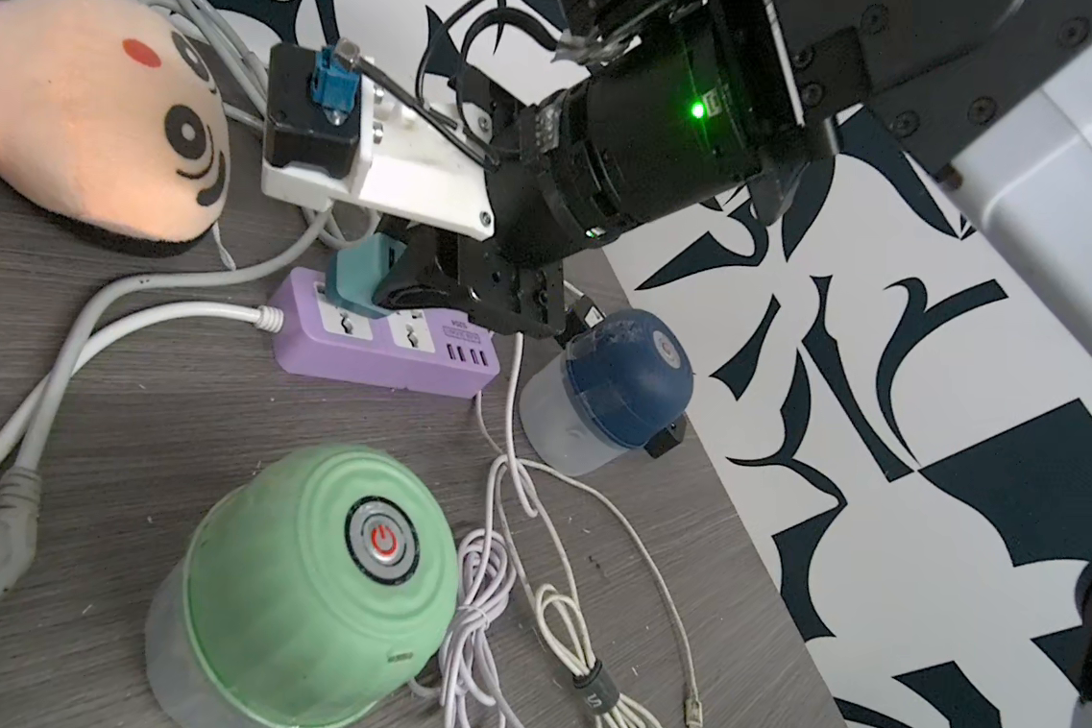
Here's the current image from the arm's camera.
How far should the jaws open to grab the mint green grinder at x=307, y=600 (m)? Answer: 0.080 m
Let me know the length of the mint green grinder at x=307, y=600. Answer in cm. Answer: 12.4 cm
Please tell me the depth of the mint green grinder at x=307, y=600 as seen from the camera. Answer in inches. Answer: 7.3 in
